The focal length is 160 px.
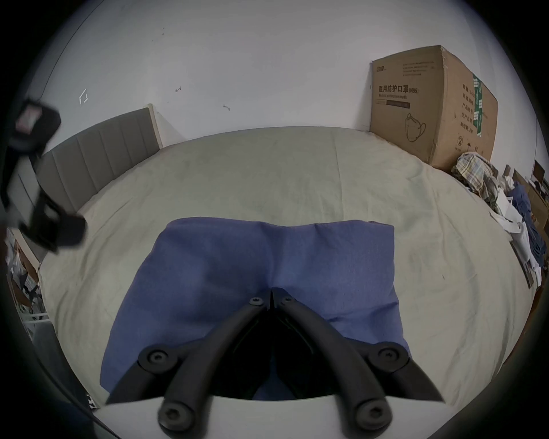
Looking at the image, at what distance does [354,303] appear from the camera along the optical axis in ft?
0.348

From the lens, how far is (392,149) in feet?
1.606

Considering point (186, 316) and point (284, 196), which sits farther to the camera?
point (284, 196)

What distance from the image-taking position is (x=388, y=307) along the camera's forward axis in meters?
0.099

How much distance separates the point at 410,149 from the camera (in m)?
0.494

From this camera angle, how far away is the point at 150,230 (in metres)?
0.207

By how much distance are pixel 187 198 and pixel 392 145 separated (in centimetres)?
81.1

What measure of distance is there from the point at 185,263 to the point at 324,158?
378mm

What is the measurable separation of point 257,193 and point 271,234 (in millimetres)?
135

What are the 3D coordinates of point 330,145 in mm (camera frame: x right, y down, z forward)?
(184, -248, 483)

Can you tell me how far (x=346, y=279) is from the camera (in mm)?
116

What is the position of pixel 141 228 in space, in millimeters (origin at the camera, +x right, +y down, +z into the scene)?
(-220, 14, 212)

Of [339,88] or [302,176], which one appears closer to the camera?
[302,176]

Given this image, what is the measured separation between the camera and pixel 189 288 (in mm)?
111

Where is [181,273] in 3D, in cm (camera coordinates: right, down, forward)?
(-7.8, 4.5, 11.7)

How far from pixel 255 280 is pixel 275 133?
28.73 inches

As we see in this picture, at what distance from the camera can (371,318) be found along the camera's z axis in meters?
0.099

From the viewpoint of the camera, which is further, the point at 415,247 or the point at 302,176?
the point at 302,176

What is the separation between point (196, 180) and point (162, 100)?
3.548 feet

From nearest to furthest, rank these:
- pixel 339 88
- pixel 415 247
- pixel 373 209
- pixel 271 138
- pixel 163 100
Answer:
1. pixel 415 247
2. pixel 373 209
3. pixel 271 138
4. pixel 339 88
5. pixel 163 100

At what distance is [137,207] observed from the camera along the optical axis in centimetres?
26.8

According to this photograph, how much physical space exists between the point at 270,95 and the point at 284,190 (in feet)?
2.856

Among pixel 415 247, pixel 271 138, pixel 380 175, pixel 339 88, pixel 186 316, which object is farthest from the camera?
pixel 339 88
